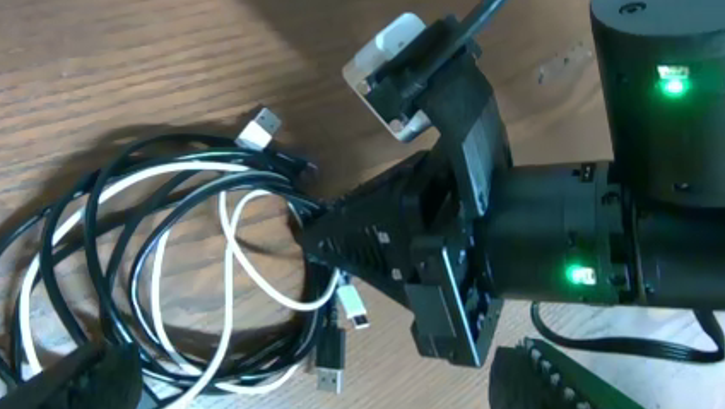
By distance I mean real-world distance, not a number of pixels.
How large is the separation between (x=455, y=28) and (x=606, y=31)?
0.067 meters

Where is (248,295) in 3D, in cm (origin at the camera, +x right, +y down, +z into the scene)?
(-5.8, 4.6, 28.3)

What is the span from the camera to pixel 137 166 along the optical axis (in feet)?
0.795

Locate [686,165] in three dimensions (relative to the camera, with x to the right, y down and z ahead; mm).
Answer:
(91, -11, 163)

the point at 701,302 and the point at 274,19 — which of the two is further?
the point at 274,19

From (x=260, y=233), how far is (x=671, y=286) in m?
0.182

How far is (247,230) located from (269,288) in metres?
0.032

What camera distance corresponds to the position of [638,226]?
0.199m

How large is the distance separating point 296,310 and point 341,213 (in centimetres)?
7.4

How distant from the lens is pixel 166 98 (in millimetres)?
256

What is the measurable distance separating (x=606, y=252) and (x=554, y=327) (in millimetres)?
255

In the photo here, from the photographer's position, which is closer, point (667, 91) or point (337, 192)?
point (667, 91)

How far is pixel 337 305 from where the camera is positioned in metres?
0.313

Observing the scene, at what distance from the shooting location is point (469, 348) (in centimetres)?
22.5

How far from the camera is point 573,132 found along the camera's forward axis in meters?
0.459

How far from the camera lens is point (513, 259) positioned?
0.728 ft

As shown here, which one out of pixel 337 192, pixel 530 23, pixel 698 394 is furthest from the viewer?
pixel 698 394

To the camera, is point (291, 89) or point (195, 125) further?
point (291, 89)

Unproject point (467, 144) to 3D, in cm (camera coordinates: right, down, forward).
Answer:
(3.8, -2.2, 20.8)

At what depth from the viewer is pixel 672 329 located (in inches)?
21.83

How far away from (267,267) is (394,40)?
141 mm

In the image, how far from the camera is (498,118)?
236 millimetres

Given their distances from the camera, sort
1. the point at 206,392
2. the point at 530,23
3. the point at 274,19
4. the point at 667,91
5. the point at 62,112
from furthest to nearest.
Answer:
the point at 530,23, the point at 274,19, the point at 206,392, the point at 62,112, the point at 667,91
